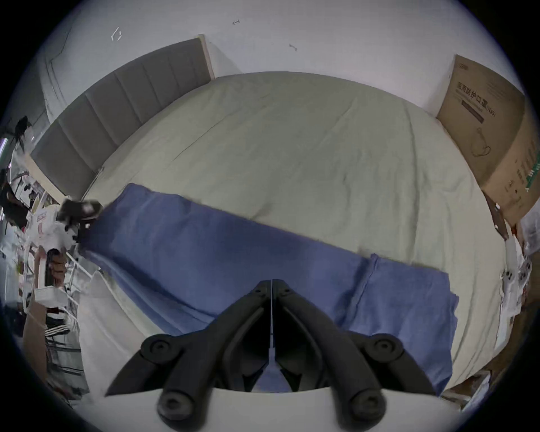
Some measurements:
I'd like to know how much farther pixel column 279, row 247 is than pixel column 298, row 320 from where the camera is. -> 12.6 cm
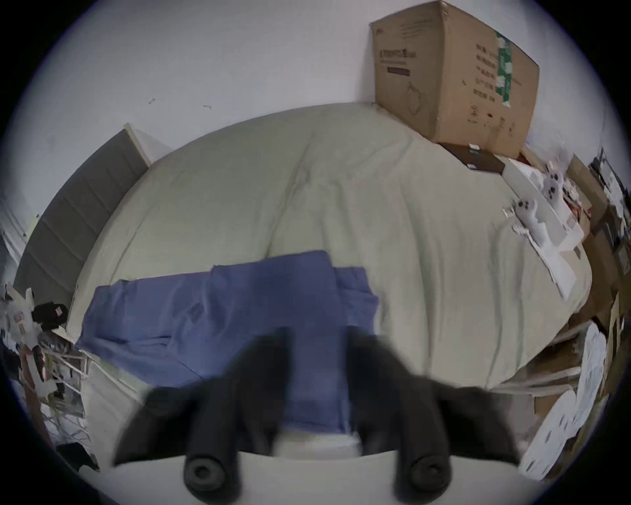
I'd like to know how much farther pixel column 398, row 113 is than pixel column 457, row 200 from where the camera is. -> 30.7 cm
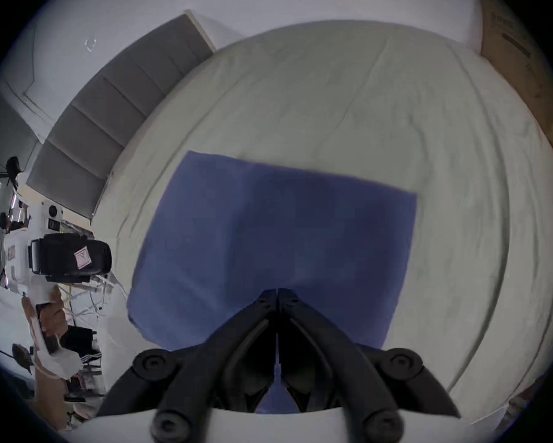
I'd like to know how much farther pixel column 266, row 172 is than pixel column 359, row 255 from where the camera is. -> 5.5 cm
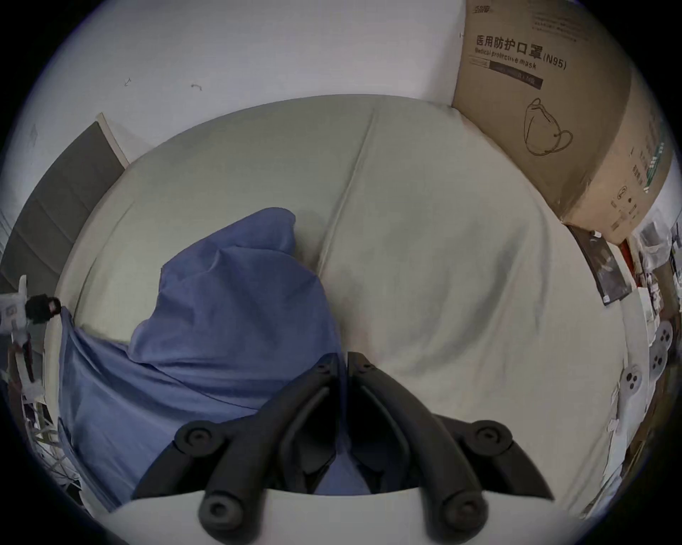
I'd like to know how much farther pixel column 429, row 122 is than pixel column 450, row 321 from where the camera is. -> 20.7 cm
